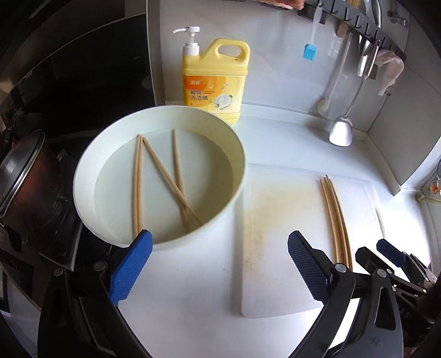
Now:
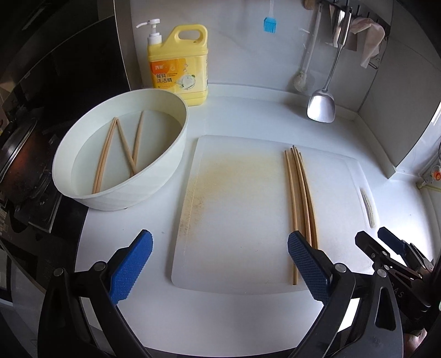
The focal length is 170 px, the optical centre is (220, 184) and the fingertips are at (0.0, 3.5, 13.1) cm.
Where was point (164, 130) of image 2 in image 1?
[207, 156]
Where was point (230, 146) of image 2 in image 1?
[274, 176]
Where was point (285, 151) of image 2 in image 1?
[320, 181]
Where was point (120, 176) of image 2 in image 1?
[167, 209]
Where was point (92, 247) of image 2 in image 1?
[148, 294]
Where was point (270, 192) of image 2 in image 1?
[314, 222]
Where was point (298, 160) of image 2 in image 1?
[332, 189]
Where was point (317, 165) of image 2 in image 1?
[344, 191]
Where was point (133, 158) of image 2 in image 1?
[178, 187]
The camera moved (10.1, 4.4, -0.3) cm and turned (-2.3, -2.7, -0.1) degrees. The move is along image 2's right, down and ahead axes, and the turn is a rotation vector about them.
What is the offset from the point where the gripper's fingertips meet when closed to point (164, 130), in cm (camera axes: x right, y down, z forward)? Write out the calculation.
In image 1: (207, 156)
Lens distortion: too large to triangulate
Depth ≈ 31.5 cm
Right of the camera ≈ -11.2 cm
Down from the camera ≈ -10.8 cm
Offset = (right, down, depth) - fingertips = (-11.2, -10.8, 31.5) - (0.0, 3.5, 13.1) = (-11.2, -14.3, 18.4) cm
Between the fingers? no
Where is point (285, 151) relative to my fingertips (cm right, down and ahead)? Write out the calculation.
In image 1: (320, 181)
Lens distortion: too large to triangulate
Depth ≈ 30.7 cm
Right of the camera ≈ 12.4 cm
Down from the camera ≈ -6.4 cm
Offset = (right, down, depth) - fingertips = (12.4, -6.4, 30.7) - (0.0, 3.5, 13.1) = (12.4, -9.9, 17.6) cm
Between the fingers? no
